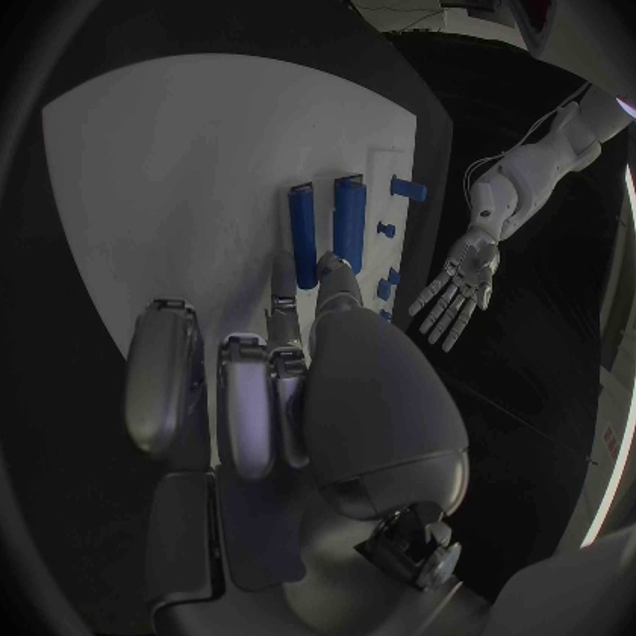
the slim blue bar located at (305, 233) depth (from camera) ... 0.13 metres
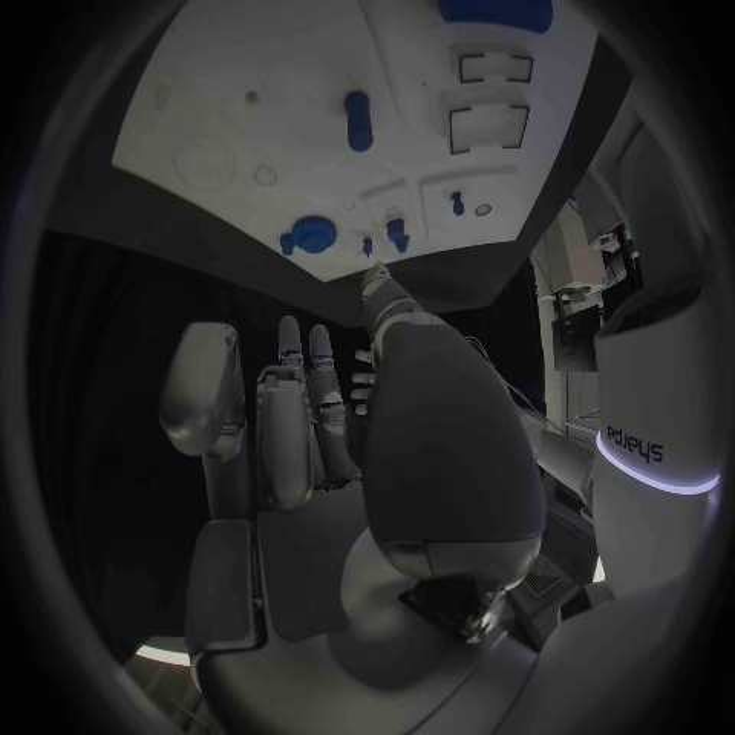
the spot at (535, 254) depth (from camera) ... 1.16 metres
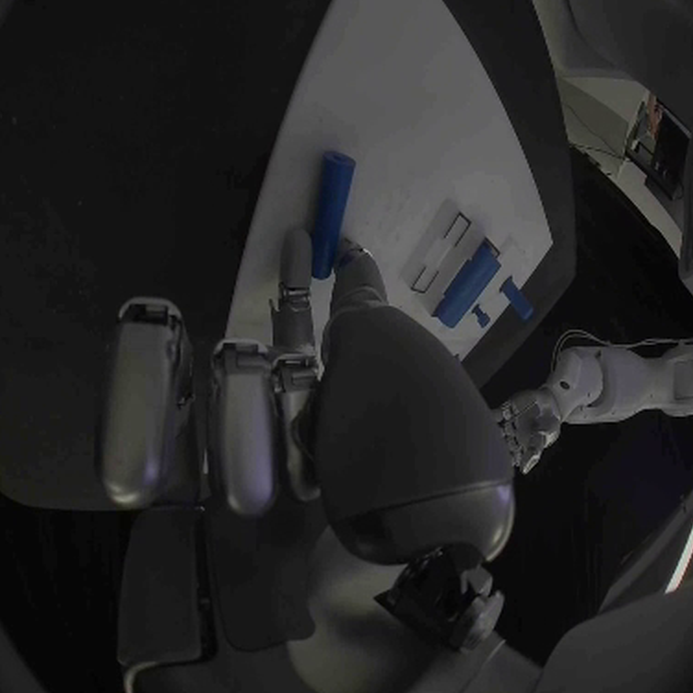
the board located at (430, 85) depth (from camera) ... 0.10 metres
